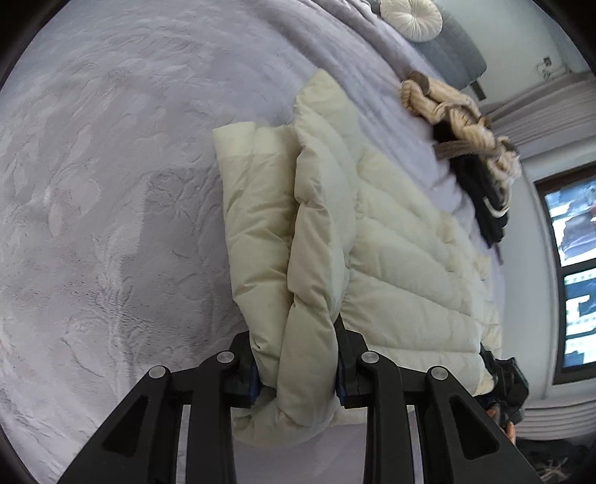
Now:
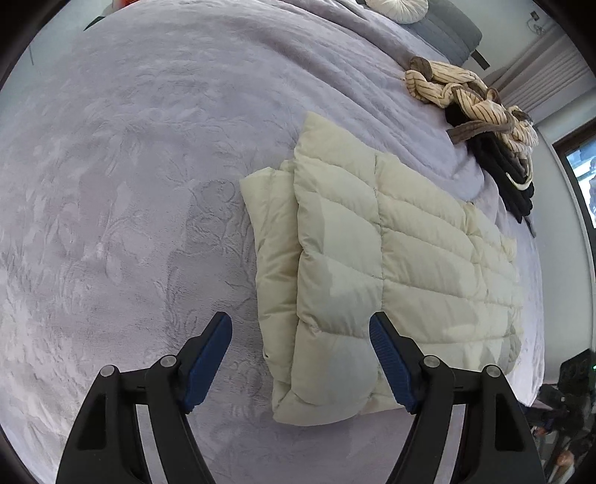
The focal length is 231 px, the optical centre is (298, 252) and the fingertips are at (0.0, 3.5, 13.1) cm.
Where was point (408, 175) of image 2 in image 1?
[390, 167]
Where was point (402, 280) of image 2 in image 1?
[372, 272]
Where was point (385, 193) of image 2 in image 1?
[364, 178]
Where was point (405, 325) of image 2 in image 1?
[373, 323]
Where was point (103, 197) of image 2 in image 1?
[63, 140]
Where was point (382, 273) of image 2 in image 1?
[349, 261]
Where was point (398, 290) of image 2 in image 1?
[366, 283]
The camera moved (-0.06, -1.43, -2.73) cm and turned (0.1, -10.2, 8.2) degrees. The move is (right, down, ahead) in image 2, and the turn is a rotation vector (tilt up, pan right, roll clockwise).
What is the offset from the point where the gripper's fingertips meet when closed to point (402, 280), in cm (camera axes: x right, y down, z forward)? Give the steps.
In image 1: (372, 272)
Lens distortion: too large to triangulate
Depth ≈ 17.8 cm
Right of the camera ≈ 8.7 cm
Down from the camera ≈ 2.3 cm
Offset = (right, down, depth) - fingertips = (8.7, 2.3, 17.8) - (0.0, 3.5, 13.1) = (8.7, -1.2, 4.7) cm
Between the fingers? no
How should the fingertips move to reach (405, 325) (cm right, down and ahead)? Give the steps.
In image 1: (373, 323)
Lens distortion: too large to triangulate
Depth ≈ 17.0 cm
Right of the camera ≈ 8.9 cm
Down from the camera ≈ 6.0 cm
Offset = (right, down, depth) - fingertips = (8.9, 6.0, 17.0) - (0.0, 3.5, 13.1) = (8.9, 2.5, 3.9) cm
Between the fingers? no
